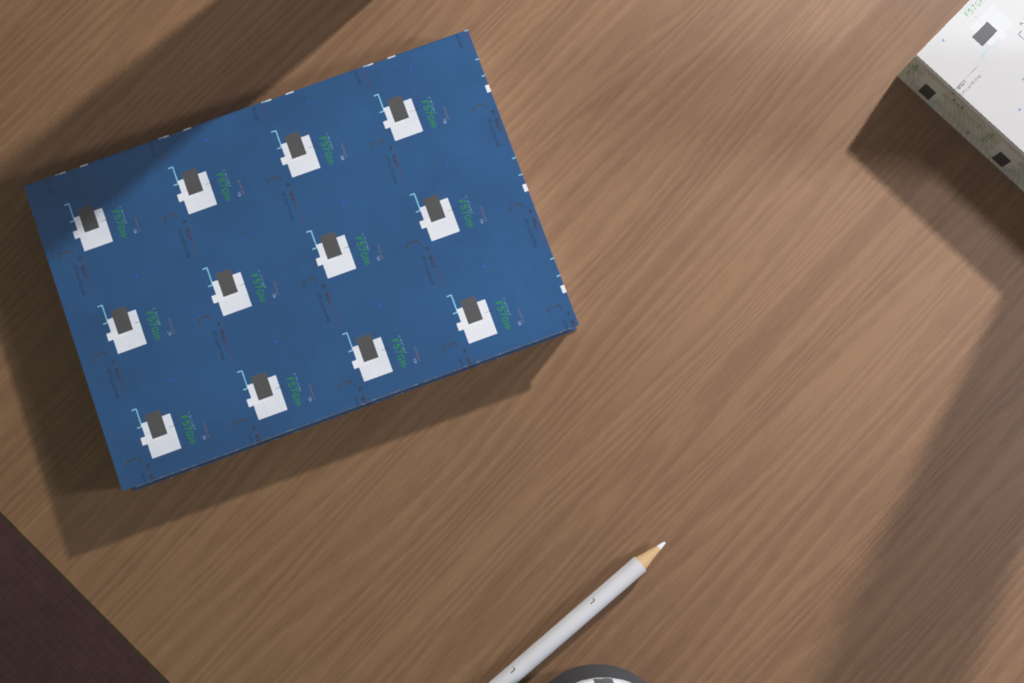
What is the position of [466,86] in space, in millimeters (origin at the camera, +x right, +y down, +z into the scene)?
(-23, -131, 592)

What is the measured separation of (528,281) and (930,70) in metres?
0.231

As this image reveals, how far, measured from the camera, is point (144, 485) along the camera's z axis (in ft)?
1.924

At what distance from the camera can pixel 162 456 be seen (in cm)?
57.0

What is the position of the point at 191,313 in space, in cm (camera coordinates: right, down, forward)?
(-16.2, -1.4, 57.9)

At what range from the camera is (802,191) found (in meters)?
0.604

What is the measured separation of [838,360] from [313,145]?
293mm

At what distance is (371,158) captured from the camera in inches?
23.14

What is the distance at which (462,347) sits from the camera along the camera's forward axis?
1.890 ft

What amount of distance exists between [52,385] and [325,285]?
153 mm

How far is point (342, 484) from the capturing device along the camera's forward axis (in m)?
0.587

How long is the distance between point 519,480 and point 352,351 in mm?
107

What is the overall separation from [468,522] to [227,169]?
21.9cm

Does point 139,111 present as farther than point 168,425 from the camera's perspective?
Yes

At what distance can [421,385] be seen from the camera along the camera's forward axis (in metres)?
0.592

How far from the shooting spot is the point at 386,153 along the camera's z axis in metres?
0.588

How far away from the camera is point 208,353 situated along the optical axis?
0.576 metres

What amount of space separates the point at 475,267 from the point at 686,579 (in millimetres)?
191

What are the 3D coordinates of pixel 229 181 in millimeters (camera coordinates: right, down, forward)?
(-145, -82, 586)
